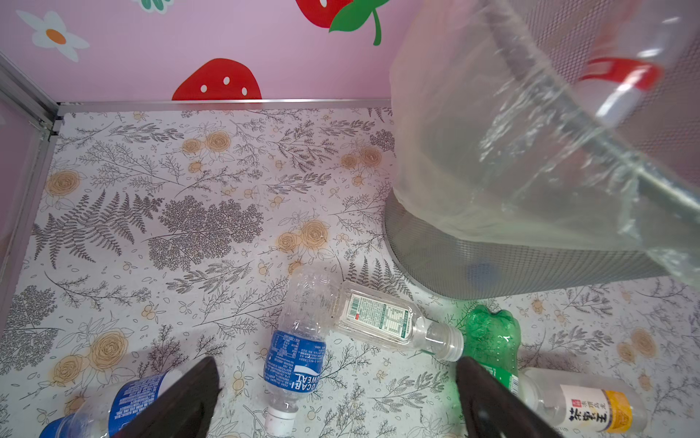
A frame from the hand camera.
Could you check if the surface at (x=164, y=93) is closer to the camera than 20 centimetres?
Nope.
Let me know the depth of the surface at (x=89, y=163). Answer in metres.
0.368
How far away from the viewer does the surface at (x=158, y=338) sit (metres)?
0.301
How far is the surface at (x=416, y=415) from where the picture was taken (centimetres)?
30.8
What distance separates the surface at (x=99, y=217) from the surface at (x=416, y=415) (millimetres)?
494
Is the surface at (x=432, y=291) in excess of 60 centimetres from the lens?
Nope.
